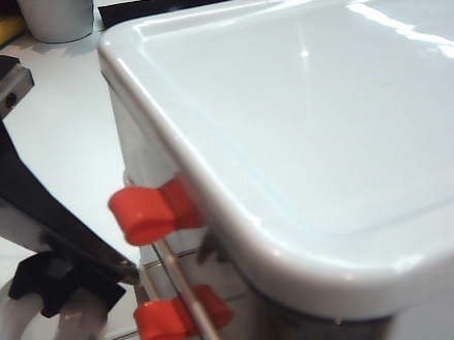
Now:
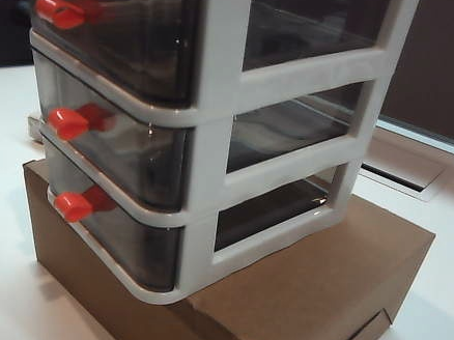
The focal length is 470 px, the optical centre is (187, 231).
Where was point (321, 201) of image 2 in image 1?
out of view
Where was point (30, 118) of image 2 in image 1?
hidden
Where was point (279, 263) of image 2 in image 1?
out of view
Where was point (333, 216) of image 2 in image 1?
out of view
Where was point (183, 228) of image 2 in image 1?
out of view
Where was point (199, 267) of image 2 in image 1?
out of view
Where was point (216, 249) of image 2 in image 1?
out of view
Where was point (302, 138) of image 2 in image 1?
out of view
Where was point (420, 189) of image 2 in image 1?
out of view
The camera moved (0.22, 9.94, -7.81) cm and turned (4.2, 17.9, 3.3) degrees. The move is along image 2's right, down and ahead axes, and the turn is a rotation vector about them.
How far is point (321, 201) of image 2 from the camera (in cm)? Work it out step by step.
Match in image 1: out of view, so can't triangulate
Depth ≈ 30.4 cm
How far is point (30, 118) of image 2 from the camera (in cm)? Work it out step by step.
Match in image 1: hidden, so can't triangulate
Depth ≈ 54.2 cm
